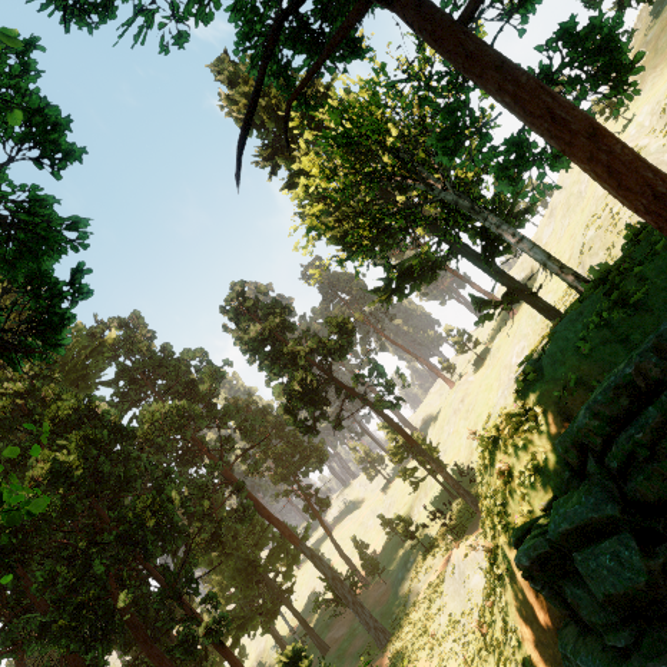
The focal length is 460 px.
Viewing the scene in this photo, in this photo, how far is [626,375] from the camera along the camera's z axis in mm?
7928

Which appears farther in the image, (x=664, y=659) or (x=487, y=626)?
(x=487, y=626)

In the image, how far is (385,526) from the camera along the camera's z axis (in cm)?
4595

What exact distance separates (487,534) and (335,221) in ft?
57.0

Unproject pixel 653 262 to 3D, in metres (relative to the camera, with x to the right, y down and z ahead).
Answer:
(7.32, -1.61, 10.69)

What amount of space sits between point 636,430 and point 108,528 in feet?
89.1

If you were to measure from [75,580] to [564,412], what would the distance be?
22.0 m

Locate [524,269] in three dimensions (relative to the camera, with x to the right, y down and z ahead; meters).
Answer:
(25.51, -8.46, 61.96)

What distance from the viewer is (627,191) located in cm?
638

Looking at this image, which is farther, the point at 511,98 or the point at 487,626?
the point at 487,626

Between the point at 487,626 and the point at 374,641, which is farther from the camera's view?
the point at 374,641

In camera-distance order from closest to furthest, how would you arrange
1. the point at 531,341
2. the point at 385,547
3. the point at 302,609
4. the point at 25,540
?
the point at 25,540
the point at 531,341
the point at 385,547
the point at 302,609

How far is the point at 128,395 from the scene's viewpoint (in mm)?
39903

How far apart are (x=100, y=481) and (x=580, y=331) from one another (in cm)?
2569

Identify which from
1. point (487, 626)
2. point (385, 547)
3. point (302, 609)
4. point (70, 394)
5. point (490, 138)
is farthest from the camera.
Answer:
point (302, 609)

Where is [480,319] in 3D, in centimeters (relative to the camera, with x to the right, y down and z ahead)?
(898, -81, 2834)

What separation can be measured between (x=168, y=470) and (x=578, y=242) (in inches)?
1343

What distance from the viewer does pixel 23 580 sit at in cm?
2155

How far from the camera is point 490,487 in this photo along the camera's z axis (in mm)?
14116

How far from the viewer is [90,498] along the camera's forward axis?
24.2 meters

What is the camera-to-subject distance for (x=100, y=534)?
83.4 feet

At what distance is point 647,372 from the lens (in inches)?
304

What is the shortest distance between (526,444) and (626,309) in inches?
169
